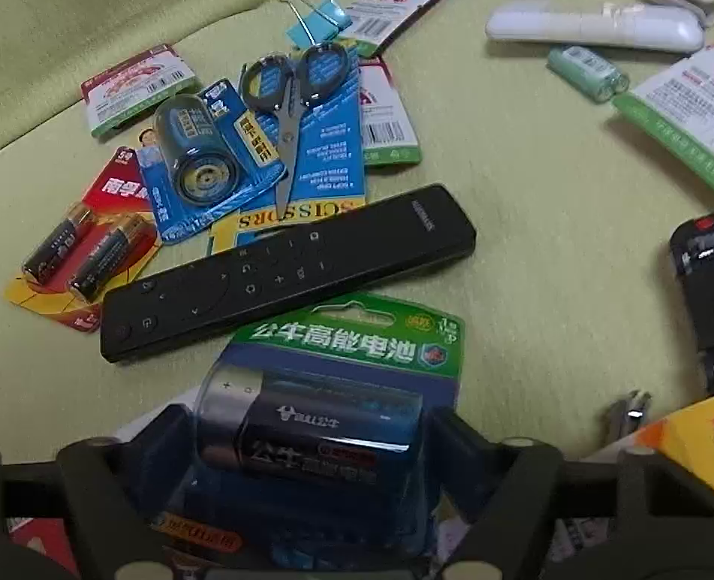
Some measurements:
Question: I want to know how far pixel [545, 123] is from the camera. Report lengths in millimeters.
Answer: 226

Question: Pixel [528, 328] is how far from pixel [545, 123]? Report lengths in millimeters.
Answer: 101

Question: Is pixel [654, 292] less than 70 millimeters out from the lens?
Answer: no

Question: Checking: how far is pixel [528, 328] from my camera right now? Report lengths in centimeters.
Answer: 17.7

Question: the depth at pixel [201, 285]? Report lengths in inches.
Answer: 8.1

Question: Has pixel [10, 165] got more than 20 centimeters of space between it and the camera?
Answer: yes

